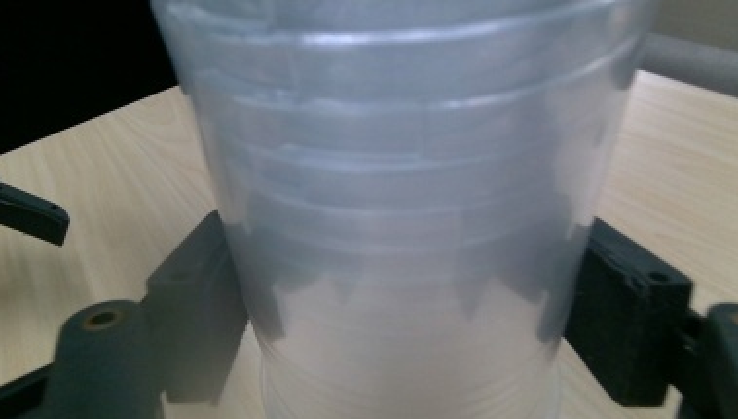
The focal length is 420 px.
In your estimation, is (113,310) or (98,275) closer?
(113,310)

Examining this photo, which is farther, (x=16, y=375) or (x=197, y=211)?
(x=197, y=211)

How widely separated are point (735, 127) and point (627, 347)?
33.3 cm

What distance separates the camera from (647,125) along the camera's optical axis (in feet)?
1.048

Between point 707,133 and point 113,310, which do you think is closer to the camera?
point 113,310

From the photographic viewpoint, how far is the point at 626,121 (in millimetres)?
325

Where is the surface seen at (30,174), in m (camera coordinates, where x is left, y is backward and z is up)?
(0.287, -0.347, 0.030)

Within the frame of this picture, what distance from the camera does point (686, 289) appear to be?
68 millimetres

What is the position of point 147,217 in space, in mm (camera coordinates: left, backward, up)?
(157, -294, -5)

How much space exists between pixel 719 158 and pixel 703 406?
29.7cm

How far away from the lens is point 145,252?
0.269 meters

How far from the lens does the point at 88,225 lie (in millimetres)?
295

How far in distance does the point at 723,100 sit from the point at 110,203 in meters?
0.479

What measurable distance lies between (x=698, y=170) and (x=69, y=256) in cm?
41.9

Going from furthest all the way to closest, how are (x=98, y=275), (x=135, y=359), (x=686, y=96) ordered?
1. (x=686, y=96)
2. (x=98, y=275)
3. (x=135, y=359)

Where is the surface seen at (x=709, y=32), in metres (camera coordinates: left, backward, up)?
(-1.041, -1.305, 0.543)

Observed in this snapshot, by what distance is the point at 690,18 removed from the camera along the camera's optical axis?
1322 mm

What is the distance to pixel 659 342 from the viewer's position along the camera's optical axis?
7.1 cm

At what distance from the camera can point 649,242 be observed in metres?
0.242

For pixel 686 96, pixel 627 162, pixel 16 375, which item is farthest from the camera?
pixel 686 96

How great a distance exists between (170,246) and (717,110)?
0.411 meters

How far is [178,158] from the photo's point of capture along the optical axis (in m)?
0.344
